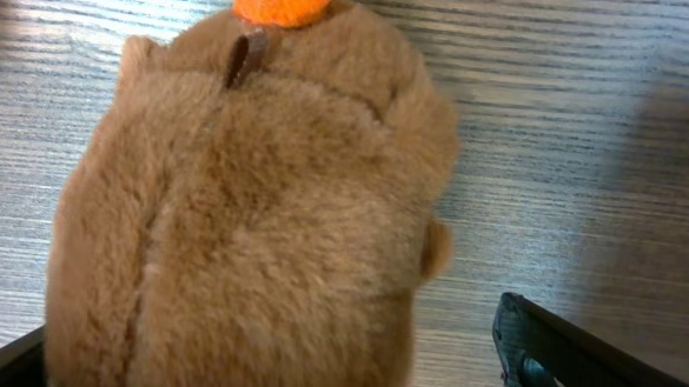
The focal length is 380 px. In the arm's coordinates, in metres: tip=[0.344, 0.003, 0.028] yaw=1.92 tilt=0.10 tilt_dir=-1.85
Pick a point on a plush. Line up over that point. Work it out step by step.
Plush: pixel (251, 245)
Where the gripper would land: (322, 226)
Offset right in the image ≈ -0.009 m
Offset up in the image ≈ 0.032 m, after correcting for the viewing angle (in raw pixels, the point is below the landing spot)
Image right, in the arm's axes = (cos(yaw), sin(yaw)) = (cos(1.92), sin(1.92)) = (-0.342, 0.940)
Image up, in the arm's axes = (-sin(yaw), cos(yaw)) = (-0.940, -0.342)
Move = offset right × image right + offset up × image up = -0.009 × (-0.342, 0.940) + 0.032 × (-0.940, -0.342) = (-0.027, -0.019) m
Target = tip + move = (0.344, 0.003) + (-0.027, -0.019) = (0.317, -0.016) m
Length of the move = √((-0.027)² + (-0.019)²) = 0.033 m
Already lined up (within 0.02 m)? 0.033 ≥ 0.02, so no
